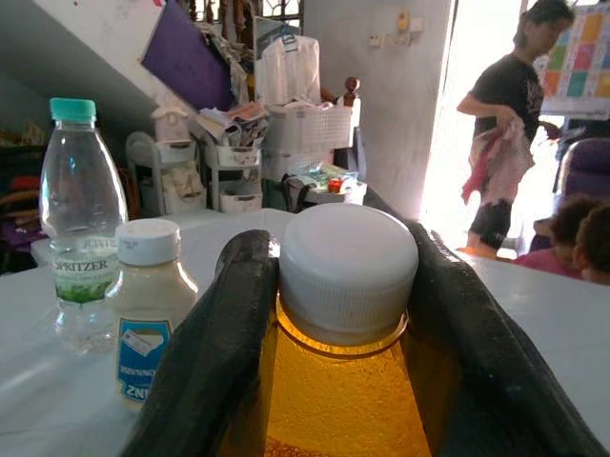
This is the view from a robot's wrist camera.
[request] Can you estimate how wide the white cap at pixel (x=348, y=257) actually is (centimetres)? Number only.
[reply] 2.5
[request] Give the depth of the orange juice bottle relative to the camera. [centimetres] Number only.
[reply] 7.9
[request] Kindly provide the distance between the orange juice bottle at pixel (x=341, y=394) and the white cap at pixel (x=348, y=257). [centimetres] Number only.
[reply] 3.0
